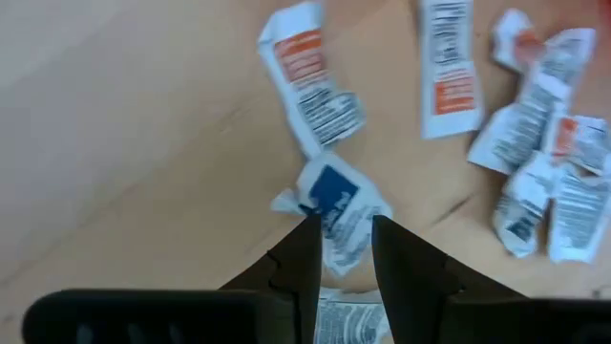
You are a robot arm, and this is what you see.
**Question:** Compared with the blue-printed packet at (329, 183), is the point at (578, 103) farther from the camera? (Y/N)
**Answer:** Y

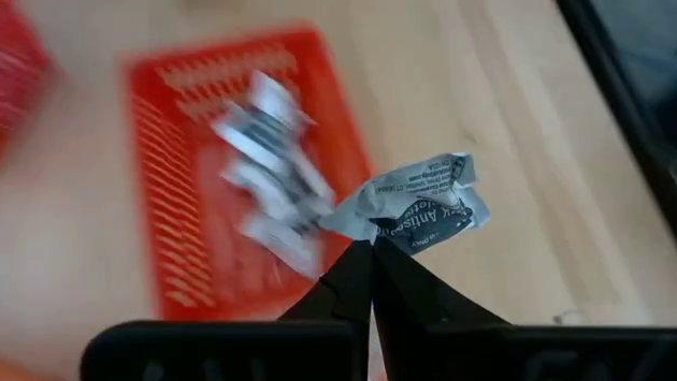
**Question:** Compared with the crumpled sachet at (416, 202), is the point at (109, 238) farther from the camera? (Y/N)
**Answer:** Y

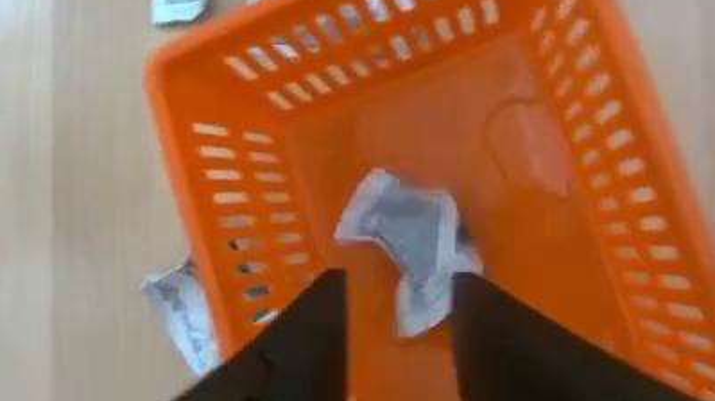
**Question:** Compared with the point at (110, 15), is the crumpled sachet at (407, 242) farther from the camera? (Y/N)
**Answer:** N

